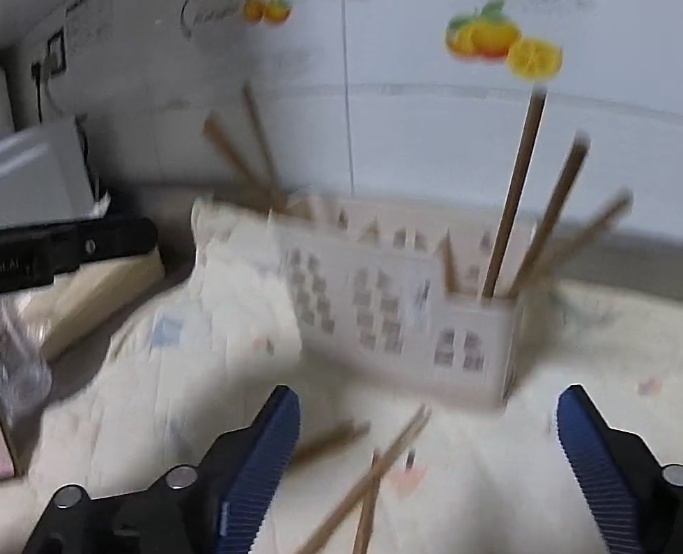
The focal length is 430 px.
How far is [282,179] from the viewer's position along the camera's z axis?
48.2cm

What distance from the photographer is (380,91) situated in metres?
0.373

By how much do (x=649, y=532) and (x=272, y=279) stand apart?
0.458m

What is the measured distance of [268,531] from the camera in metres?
0.250

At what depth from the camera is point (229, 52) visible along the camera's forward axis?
432 mm

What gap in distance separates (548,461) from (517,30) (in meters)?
0.339

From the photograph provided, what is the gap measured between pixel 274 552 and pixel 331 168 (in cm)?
35.8

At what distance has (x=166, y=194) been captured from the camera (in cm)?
56.2

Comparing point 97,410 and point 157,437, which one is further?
point 97,410

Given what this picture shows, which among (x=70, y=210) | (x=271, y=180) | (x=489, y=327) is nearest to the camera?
(x=489, y=327)

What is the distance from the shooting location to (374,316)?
12.30 inches

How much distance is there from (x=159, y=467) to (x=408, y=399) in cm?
21.6

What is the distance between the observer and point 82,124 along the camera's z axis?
0.557 m

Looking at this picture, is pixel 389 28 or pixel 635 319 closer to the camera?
pixel 635 319

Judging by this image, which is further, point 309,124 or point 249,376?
point 309,124

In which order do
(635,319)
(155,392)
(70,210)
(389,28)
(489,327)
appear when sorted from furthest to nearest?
(70,210)
(155,392)
(389,28)
(635,319)
(489,327)

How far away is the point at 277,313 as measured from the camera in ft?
1.500

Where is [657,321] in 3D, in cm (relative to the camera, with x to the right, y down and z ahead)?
(27.3, 3.9, 30.0)

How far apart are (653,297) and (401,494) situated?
10.64 inches

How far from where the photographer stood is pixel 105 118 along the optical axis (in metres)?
0.609

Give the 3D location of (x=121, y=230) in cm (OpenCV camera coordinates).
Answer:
(-10.8, -2.2, 18.9)

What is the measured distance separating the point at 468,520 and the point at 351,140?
0.351 metres

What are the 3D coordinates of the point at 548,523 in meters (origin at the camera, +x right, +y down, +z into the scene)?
(0.126, 0.162, 0.220)
